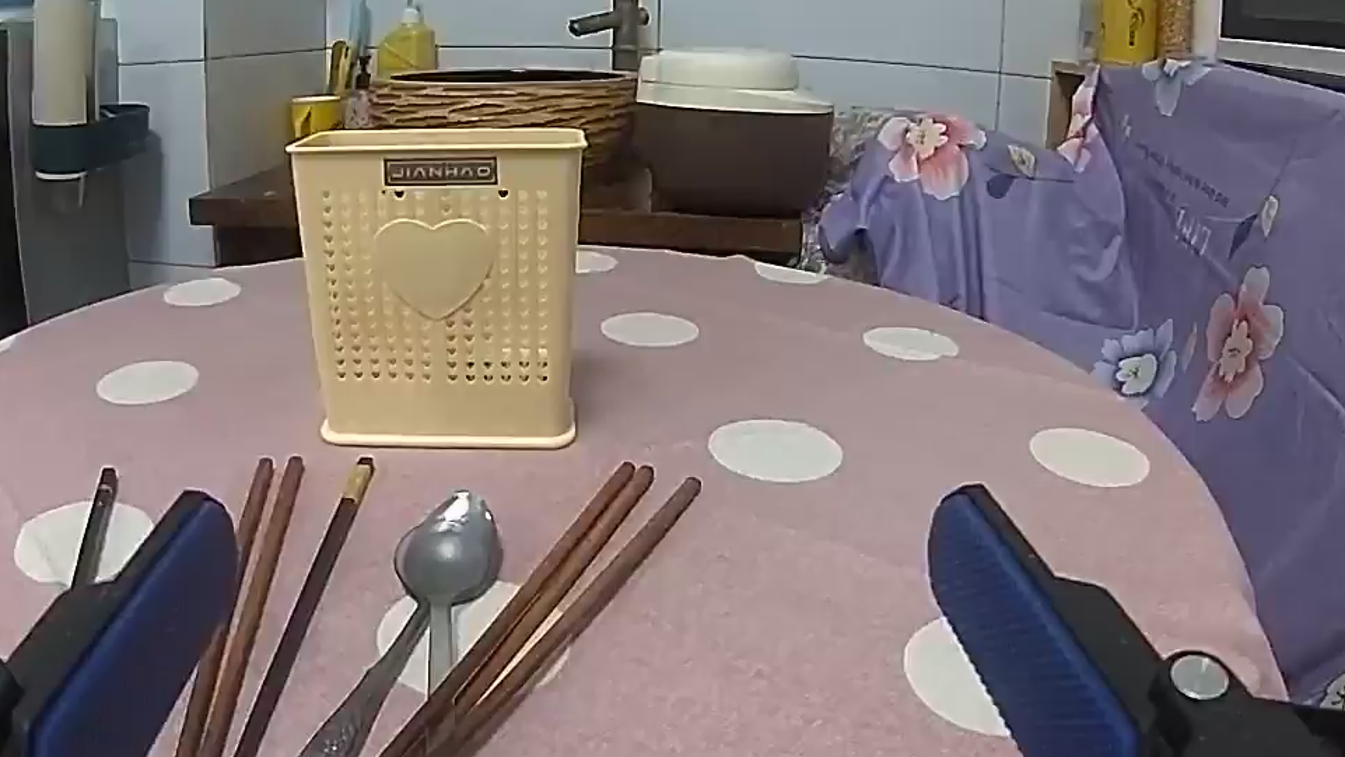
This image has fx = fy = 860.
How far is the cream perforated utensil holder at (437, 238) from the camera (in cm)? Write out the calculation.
Actual size ≈ 13.0 cm
Edge pixels: (308, 288), (571, 288)
Apparent size = 571 - 308 = 263 px
Distance = focal length · actual size / apparent size = 860 · 13.0 / 263 = 42.5 cm
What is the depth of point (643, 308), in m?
0.661
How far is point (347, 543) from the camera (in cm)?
34.1
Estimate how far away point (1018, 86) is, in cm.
133.4
